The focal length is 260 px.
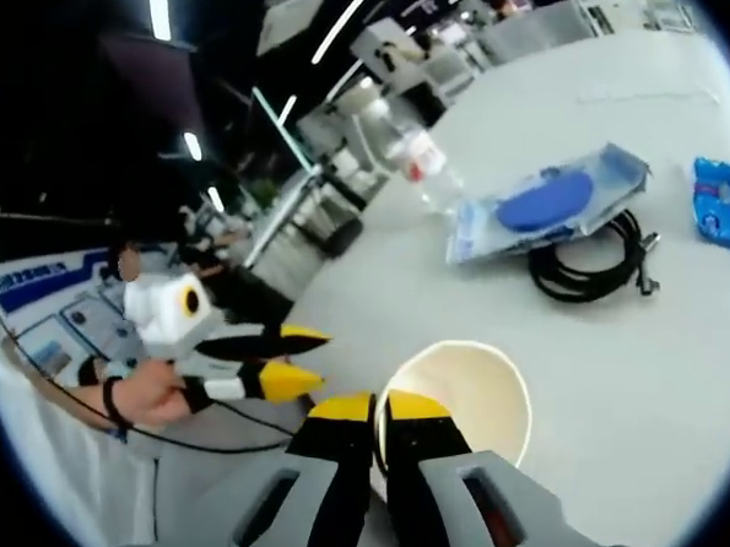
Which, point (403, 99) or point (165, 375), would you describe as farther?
point (403, 99)

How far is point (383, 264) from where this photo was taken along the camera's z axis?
372mm

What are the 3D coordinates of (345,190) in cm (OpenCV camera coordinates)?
(-5.5, -23.2, 70.4)

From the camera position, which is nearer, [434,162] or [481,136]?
[434,162]

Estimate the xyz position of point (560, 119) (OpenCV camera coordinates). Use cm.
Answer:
(29.2, -23.3, 25.6)

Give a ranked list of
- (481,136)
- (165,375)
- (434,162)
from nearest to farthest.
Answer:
(165,375), (434,162), (481,136)

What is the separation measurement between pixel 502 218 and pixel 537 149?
154mm

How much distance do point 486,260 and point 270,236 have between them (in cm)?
40.1

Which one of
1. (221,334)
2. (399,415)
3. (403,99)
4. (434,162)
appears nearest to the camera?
(399,415)

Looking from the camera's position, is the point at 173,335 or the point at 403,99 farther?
the point at 403,99

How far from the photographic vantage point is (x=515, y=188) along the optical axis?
9.69 inches

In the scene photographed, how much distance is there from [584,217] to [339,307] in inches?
13.11

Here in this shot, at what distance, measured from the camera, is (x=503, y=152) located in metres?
0.320

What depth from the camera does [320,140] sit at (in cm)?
417.2

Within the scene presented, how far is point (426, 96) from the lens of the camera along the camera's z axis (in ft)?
8.671

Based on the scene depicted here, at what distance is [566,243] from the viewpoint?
6.71 inches

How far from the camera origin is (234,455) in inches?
7.94

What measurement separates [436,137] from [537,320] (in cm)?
56.3

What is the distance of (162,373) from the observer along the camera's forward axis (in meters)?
0.169

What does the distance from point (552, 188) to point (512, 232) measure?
68mm

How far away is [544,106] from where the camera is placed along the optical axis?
306 mm

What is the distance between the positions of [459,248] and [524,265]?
6.7 cm

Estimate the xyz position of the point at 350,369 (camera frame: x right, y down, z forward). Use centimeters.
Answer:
(-1.7, 10.9, 28.0)
